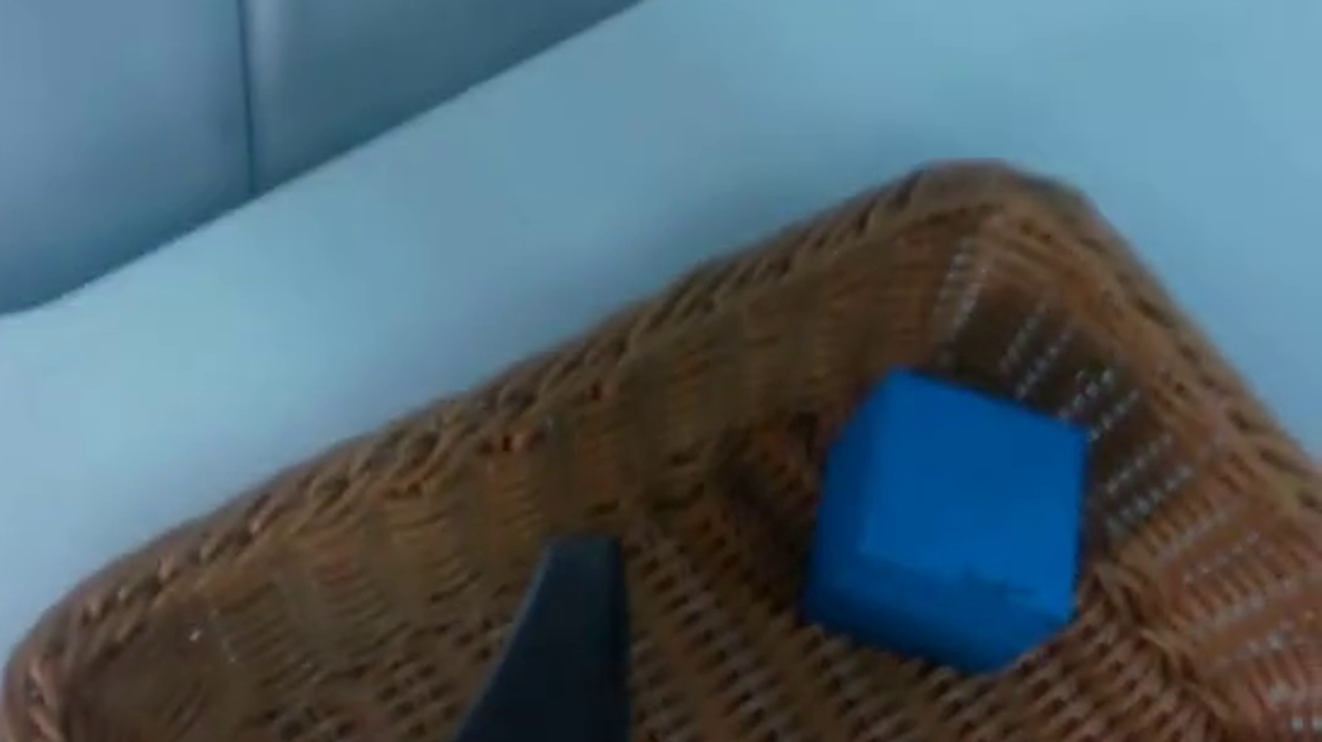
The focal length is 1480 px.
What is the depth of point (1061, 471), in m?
0.352
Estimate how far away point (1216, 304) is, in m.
0.464
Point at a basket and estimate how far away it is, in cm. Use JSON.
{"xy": [311, 631], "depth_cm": 34.2}
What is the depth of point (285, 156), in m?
0.484
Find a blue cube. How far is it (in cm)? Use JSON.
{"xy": [952, 493], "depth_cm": 34.5}
